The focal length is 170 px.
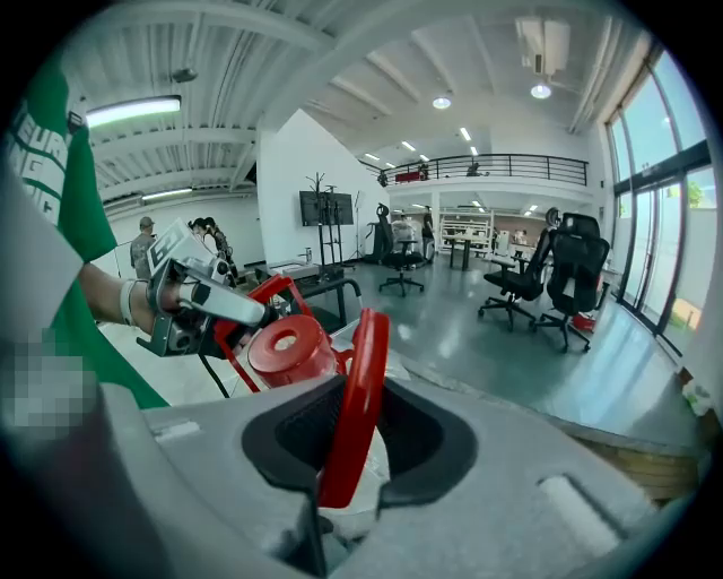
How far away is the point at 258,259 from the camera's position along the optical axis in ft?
16.390

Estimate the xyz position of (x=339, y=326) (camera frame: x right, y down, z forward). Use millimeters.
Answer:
(-215, 290, 1512)

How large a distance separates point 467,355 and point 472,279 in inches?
89.20

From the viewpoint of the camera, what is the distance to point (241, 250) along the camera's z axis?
4.506 meters

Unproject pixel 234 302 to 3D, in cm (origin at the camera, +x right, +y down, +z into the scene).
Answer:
(-12.0, 0.8, 13.7)

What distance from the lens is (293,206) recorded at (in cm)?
291.0

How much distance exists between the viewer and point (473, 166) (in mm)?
4443

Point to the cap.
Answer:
[288, 346]

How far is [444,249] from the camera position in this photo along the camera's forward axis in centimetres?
611.6

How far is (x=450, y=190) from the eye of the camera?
5120mm

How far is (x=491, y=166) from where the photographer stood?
4100 mm

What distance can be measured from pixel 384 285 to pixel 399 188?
5901 millimetres

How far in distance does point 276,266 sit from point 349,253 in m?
2.758

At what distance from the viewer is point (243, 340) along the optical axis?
0.176 m

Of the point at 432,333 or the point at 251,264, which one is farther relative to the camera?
the point at 251,264

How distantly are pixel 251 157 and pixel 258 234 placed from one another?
9.438ft

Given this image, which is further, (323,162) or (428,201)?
(428,201)

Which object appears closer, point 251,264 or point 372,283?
point 372,283
